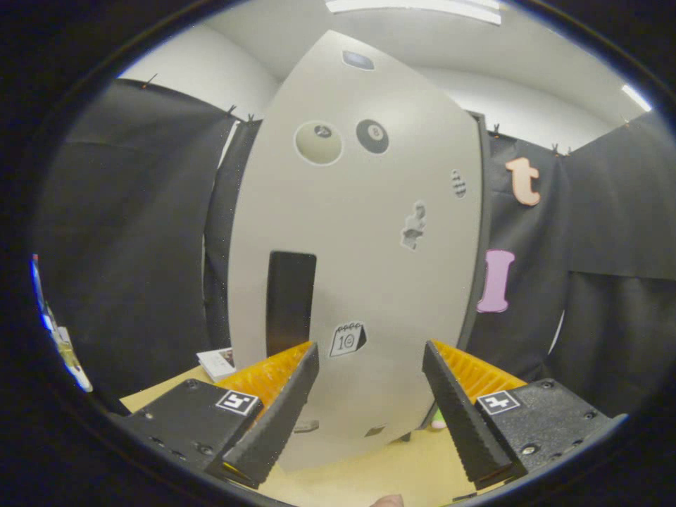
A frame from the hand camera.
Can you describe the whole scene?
A wide fisheye view shows a tall pale panel with a dark rectangular patch and several stickers, including one of a calendar page. Dark curtains hang around it, with letter shapes on the right-hand side, and the panel stands above a light tan surface. The two jaws of a gripper reach in from the bottom of the view.
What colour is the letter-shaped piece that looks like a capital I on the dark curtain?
Light purple
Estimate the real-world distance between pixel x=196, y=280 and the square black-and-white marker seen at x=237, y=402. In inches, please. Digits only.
42.6
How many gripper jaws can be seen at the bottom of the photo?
There are two gripper jaws.
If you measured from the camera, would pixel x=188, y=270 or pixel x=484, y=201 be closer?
pixel x=484, y=201
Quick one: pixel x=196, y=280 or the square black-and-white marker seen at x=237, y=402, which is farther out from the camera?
pixel x=196, y=280
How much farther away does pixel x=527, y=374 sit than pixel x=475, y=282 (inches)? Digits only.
13.7
